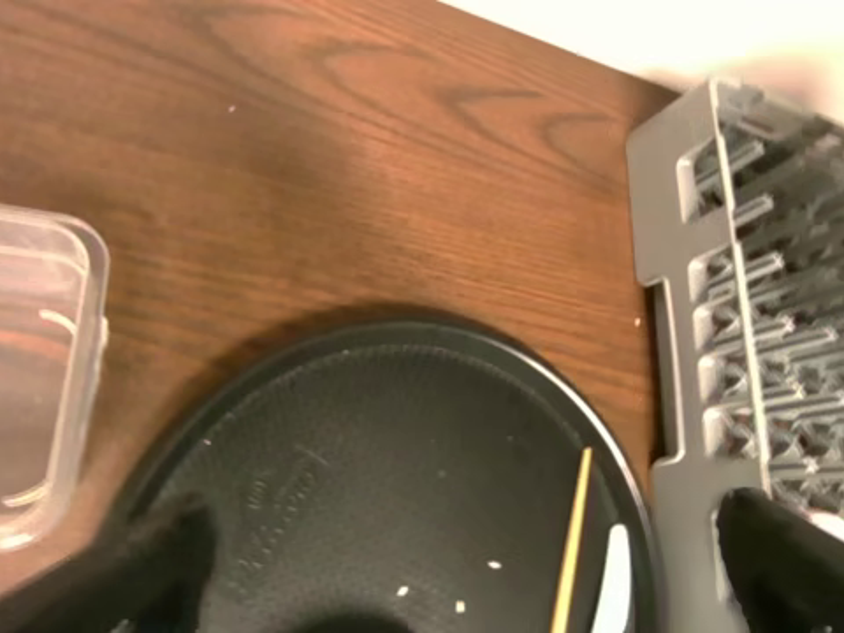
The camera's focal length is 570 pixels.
- Suppose you drive the end effector forward by 29 centimeters. Would you still come up short of the round tray at 377,459?
A: No B: Yes
- A
- fingertips to the chopstick at 563,598 under 20 centimeters?
A: No B: Yes
- A
- Looking at the image, is the round tray at 377,459 situated on the gripper's left or right?
A: right B: left
- B
